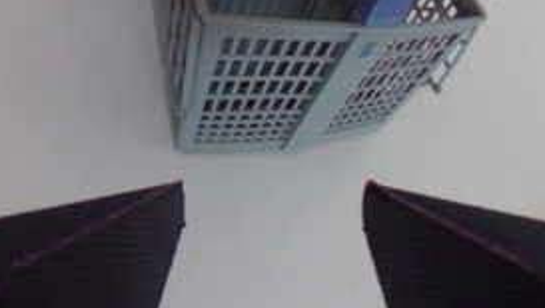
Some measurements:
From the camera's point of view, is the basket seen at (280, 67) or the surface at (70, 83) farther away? The surface at (70, 83).
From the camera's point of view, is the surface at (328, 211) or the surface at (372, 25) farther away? The surface at (328, 211).
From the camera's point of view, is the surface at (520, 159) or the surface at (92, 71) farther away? The surface at (520, 159).
